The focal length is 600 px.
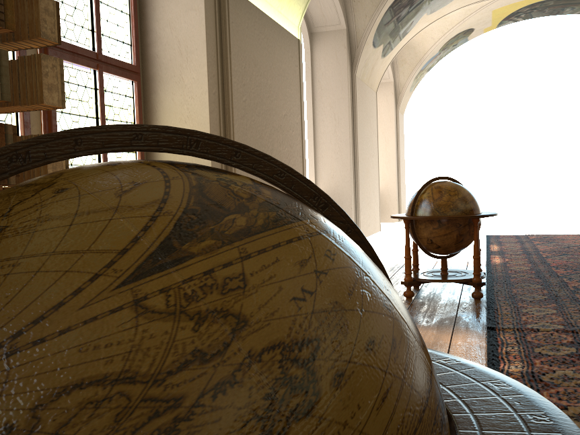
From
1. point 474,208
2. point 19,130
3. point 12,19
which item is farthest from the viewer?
point 474,208

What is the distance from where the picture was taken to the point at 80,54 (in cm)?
630

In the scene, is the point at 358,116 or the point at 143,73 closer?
the point at 143,73

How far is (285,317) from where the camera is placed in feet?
2.06

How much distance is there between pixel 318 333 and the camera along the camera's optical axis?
2.09 feet

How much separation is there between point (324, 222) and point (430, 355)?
54cm

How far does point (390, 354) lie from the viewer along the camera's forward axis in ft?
2.31

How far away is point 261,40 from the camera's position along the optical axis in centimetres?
873

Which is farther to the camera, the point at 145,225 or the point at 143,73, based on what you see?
the point at 143,73

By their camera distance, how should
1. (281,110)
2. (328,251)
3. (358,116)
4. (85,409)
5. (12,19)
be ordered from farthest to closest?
(358,116), (281,110), (12,19), (328,251), (85,409)

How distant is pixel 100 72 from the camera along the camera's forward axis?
656 cm

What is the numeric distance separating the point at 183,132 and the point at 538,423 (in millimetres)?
685

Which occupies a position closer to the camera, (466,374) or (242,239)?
(242,239)

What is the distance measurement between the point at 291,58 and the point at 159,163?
379 inches

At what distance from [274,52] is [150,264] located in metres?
9.02

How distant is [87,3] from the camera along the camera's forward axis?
6484 mm

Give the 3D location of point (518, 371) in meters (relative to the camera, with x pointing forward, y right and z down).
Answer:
(4.11, 1.59, 1.07)

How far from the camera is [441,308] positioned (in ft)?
21.0

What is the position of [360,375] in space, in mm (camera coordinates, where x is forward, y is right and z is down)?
(643, 76, 171)

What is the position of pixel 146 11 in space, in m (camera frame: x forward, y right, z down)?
(7.43, -1.78, -2.55)

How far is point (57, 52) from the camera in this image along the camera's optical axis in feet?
19.5

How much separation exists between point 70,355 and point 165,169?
1.03 ft

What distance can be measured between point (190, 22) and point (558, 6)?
18058mm
